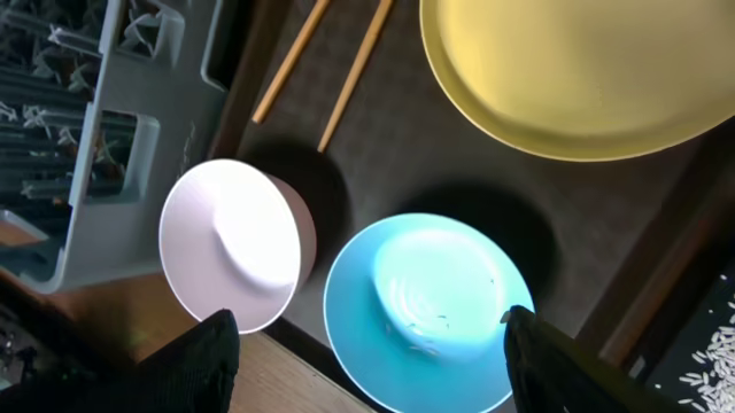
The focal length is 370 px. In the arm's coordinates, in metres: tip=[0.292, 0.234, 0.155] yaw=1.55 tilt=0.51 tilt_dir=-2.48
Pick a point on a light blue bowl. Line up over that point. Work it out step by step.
Light blue bowl: pixel (425, 282)
Where the gripper would land: (446, 251)
Offset right in the picture ≈ -0.015 m
Offset up in the picture ≈ -0.022 m
Picture right, in the arm's axes = (cos(yaw), sin(yaw)) = (cos(1.55), sin(1.55)) = (0.021, 1.000)
Picture up, in the arm's axes = (-sin(yaw), cos(yaw)) = (-1.000, 0.021)
Move = offset right × picture right + offset up × picture up = -0.015 × (0.021, 1.000) + (-0.022) × (-1.000, 0.021) = (0.022, -0.015) m
New position = tip + move = (0.292, 0.234) + (0.022, -0.015) = (0.314, 0.219) m
Distance to move = √(0.022² + (-0.015)²) = 0.027 m
Already lined up (within 0.02 m)? 0.027 ≥ 0.02, so no
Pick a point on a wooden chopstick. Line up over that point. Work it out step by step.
Wooden chopstick: pixel (363, 47)
Where the gripper would land: (446, 251)
Offset right in the picture ≈ -0.058 m
Offset up in the picture ≈ 0.137 m
Picture right, in the arm's axes = (cos(yaw), sin(yaw)) = (cos(1.55), sin(1.55)) = (0.021, 1.000)
Picture up, in the arm's axes = (-sin(yaw), cos(yaw)) = (-1.000, 0.021)
Move = offset right × picture right + offset up × picture up = -0.058 × (0.021, 1.000) + 0.137 × (-1.000, 0.021) = (-0.138, -0.055) m
New position = tip + move = (0.292, 0.234) + (-0.138, -0.055) = (0.154, 0.179) m
Distance to move = √((-0.138)² + (-0.055)²) = 0.149 m
Already lined up (within 0.02 m)? 0.149 ≥ 0.02, so no
